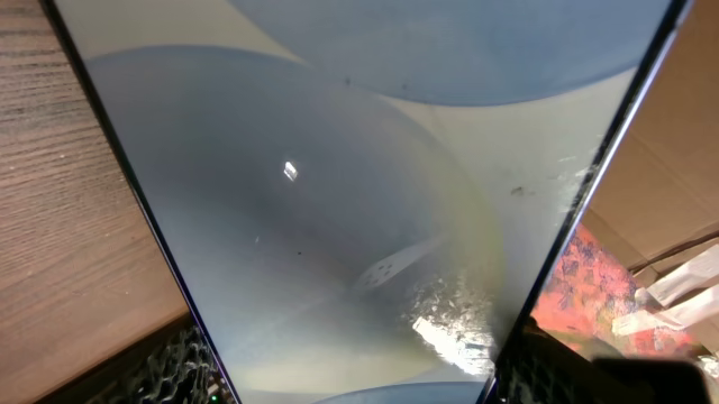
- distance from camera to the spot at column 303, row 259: 7 cm
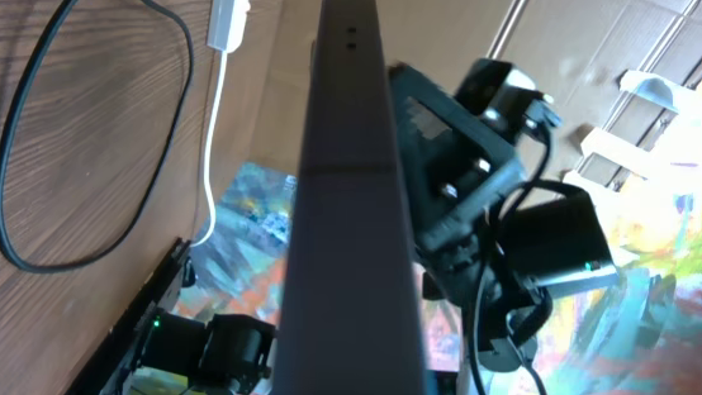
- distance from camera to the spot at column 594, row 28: 80 cm
